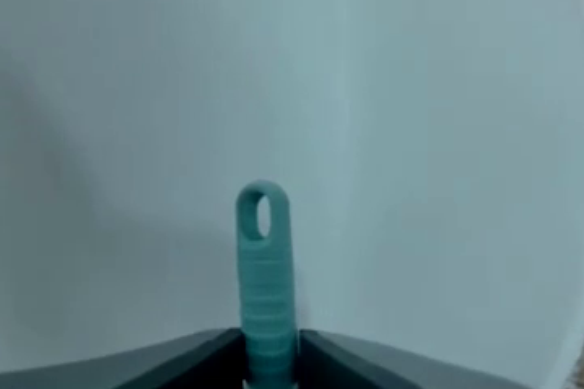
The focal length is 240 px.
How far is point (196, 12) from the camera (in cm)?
13.0
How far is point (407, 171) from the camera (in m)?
0.132
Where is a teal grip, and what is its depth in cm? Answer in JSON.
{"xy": [267, 316], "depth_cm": 9.6}
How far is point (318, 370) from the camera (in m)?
0.084
